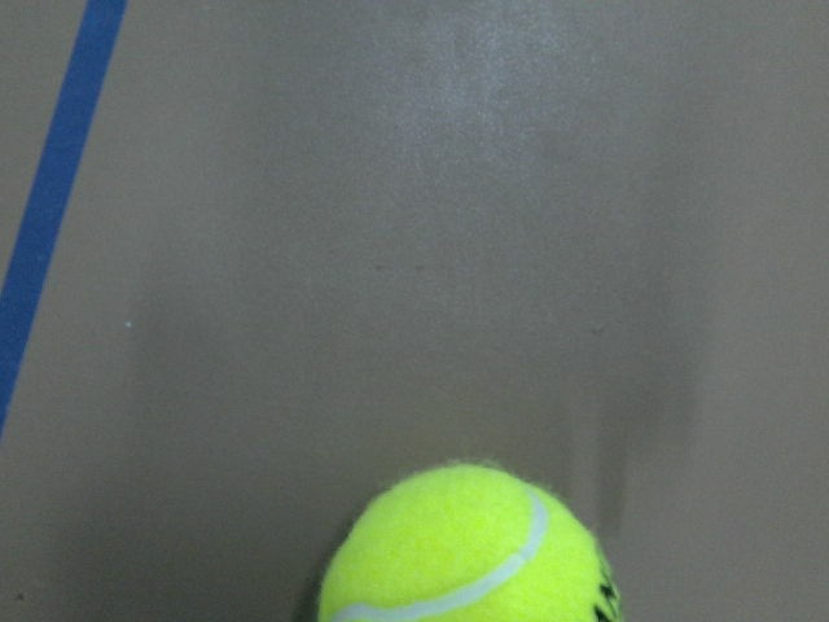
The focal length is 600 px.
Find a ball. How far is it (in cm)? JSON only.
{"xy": [464, 543], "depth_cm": 11.7}
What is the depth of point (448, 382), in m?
0.17
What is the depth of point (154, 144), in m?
0.16
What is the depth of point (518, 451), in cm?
17.4
